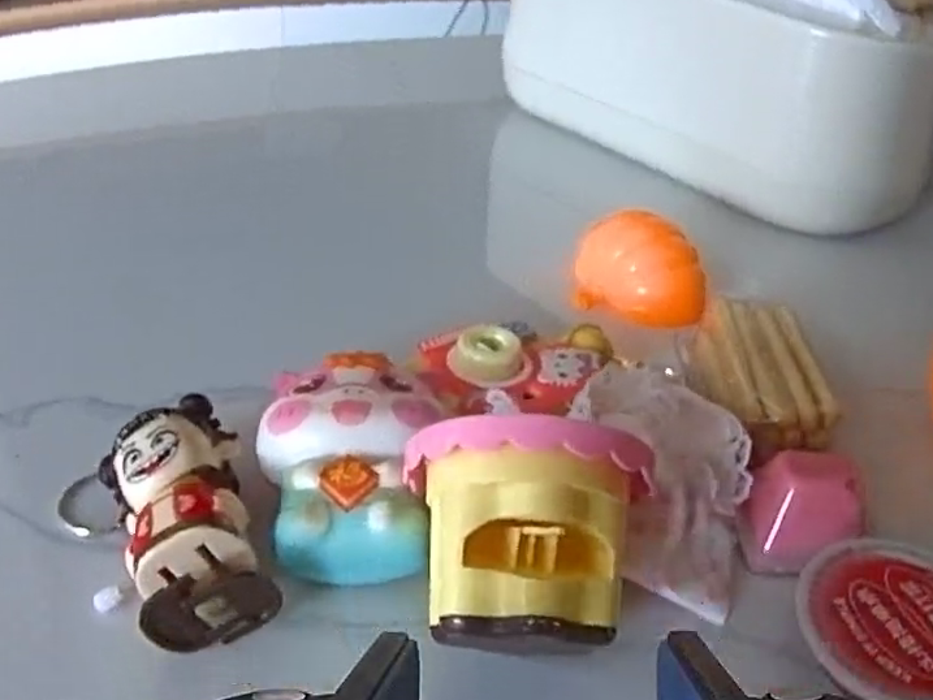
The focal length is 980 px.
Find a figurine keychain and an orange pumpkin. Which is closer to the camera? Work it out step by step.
Figurine keychain: pixel (181, 510), depth: about 20.5 cm
Orange pumpkin: pixel (643, 269), depth: about 34.3 cm
Compare the depths: 20.5 < 34.3
Closer: figurine keychain
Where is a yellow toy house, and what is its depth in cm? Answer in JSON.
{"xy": [526, 536], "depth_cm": 20.3}
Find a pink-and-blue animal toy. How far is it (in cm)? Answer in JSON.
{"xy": [344, 471], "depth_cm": 22.1}
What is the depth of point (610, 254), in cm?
35.0
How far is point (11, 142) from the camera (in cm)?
43.5
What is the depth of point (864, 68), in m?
0.387
